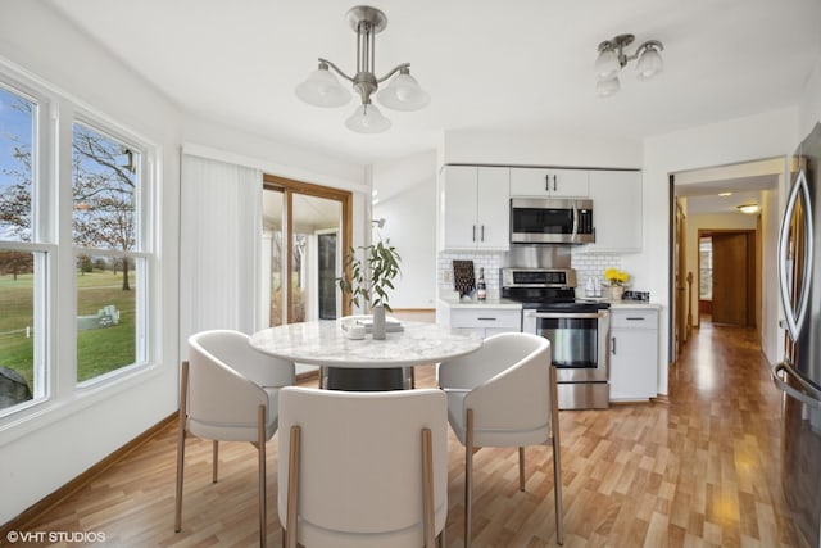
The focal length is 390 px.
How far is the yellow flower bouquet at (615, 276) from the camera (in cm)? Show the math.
Opposite edges: (603, 276), (630, 276)
Physical span ≈ 25.2 cm
Apparent span = 630 - 603 = 27 px
Depth = focal length * physical span / apparent span = 390 * 25.2 / 27 = 364.0 cm
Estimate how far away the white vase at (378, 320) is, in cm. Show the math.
Opposite edges: (379, 304), (379, 340)
Physical span ≈ 16.5 cm
Apparent span = 340 - 304 = 36 px
Depth = focal length * physical span / apparent span = 390 * 16.5 / 36 = 178.8 cm
